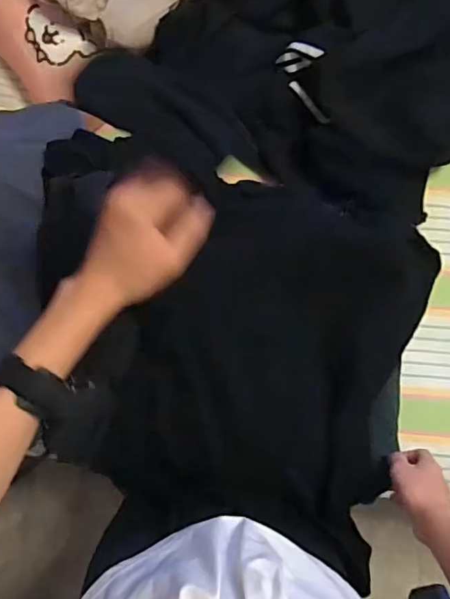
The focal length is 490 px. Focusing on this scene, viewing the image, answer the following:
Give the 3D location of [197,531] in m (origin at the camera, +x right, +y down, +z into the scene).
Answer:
(-0.036, 0.255, 0.538)

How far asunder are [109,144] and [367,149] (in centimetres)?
42.9

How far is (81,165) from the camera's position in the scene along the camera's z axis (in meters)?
0.65

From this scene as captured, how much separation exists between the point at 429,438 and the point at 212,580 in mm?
584

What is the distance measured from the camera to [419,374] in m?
0.95

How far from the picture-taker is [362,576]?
0.69m

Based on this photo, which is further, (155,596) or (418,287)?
(418,287)

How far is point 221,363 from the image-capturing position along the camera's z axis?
665 millimetres

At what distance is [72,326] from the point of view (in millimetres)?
384

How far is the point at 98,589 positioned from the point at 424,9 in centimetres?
89.2

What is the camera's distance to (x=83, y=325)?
1.266 feet

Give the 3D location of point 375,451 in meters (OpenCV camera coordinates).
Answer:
(0.186, 0.201, 0.685)

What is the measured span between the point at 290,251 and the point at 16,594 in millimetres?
1236

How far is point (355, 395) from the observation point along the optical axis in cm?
68.6

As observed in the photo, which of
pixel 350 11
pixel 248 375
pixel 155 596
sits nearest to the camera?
pixel 155 596

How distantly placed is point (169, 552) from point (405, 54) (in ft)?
2.56

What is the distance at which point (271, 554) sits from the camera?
0.48m

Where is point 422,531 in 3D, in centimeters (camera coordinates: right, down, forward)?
(20.3, 25.0, 57.2)

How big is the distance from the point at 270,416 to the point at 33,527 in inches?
40.56

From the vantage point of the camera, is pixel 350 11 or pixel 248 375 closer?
pixel 248 375

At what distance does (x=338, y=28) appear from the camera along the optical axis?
81.8 centimetres

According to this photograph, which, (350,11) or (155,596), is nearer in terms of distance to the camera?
(155,596)

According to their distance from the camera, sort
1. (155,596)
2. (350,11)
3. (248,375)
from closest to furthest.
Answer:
1. (155,596)
2. (248,375)
3. (350,11)
